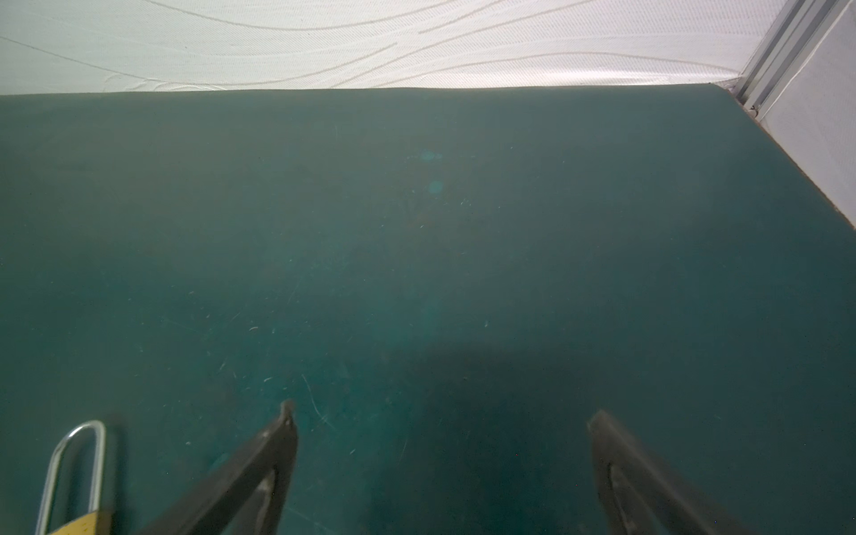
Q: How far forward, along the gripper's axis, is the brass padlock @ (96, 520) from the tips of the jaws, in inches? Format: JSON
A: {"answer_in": 0.4}
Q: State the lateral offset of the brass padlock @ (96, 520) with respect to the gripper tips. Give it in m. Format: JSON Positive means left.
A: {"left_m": 0.155}
